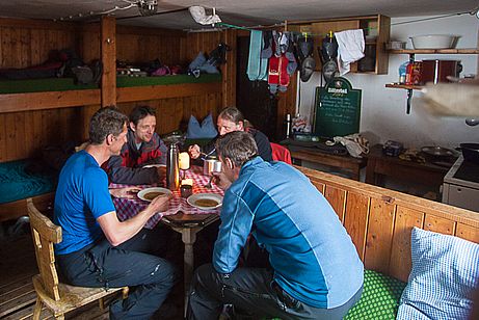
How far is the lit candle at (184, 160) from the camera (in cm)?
299.4
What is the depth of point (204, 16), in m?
3.439
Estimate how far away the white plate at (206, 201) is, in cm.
259.0
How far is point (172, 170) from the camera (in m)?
2.770
